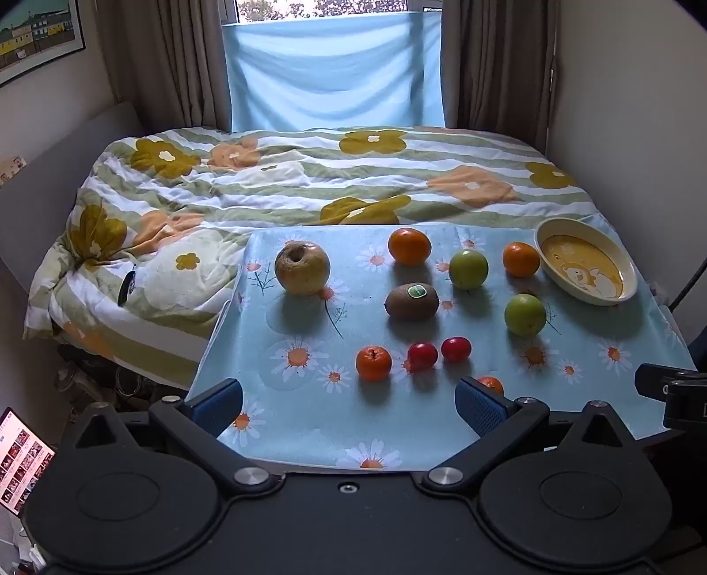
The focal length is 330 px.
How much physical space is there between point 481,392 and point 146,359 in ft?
2.82

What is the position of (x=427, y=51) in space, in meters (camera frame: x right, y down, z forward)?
(0.403, -1.274, 1.237)

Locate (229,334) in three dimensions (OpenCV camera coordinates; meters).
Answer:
(-0.144, 0.034, 0.386)

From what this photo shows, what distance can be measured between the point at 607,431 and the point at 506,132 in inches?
68.93

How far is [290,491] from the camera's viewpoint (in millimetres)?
58

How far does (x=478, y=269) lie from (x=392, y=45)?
1.50 m

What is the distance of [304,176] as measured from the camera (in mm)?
1060

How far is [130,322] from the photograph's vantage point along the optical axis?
722 millimetres

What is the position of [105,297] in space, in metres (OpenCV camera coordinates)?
(-0.688, -0.025, 0.753)

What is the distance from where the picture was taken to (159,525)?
4.1cm

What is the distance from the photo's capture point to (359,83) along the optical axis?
1.40 m

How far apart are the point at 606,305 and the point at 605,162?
39.19 inches

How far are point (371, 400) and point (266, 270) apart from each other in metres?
0.26

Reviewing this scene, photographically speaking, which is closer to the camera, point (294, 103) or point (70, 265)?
point (70, 265)

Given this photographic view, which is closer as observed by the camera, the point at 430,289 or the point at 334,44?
the point at 430,289

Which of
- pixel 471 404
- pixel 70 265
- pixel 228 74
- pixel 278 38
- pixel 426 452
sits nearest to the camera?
pixel 471 404

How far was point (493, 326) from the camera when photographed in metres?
0.39

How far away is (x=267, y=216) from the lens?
3.056 feet

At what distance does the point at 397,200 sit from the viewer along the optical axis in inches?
34.48

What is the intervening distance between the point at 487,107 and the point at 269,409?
1659 mm

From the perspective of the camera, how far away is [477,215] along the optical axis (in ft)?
2.79

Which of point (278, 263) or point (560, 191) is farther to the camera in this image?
point (560, 191)

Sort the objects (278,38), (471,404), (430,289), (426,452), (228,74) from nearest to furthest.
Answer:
(471,404) → (426,452) → (430,289) → (278,38) → (228,74)
